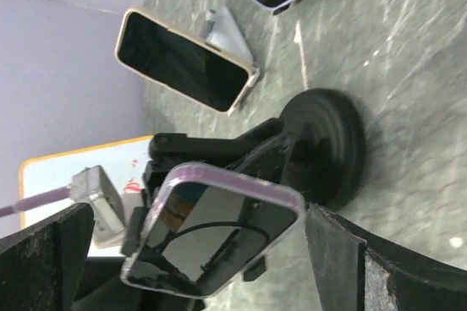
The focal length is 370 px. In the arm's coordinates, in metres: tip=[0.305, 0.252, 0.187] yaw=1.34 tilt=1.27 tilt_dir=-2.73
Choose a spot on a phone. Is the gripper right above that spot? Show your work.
Phone: pixel (211, 239)
Going straight down, the gripper lands at: (457, 199)
Gap right in the image ≈ -0.053 m
Gap up in the image ≈ -0.022 m
Image right, in the arm's axes = (cos(yaw), sin(yaw)) = (cos(1.34), sin(1.34)) = (0.229, 0.973)
Image up, in the arm's axes = (-sin(yaw), cos(yaw)) = (-0.973, 0.229)
Move = gap right × image right + gap up × image up = -0.053 × (0.229, 0.973) + (-0.022) × (-0.973, 0.229) = (0.009, -0.057) m
Goal = tip + move = (0.305, 0.252) + (0.009, -0.057) = (0.314, 0.195) m
Length of the move = √(0.009² + (-0.057)²) = 0.058 m
Lined up (within 0.02 m)? 0.058 ≥ 0.02, so no
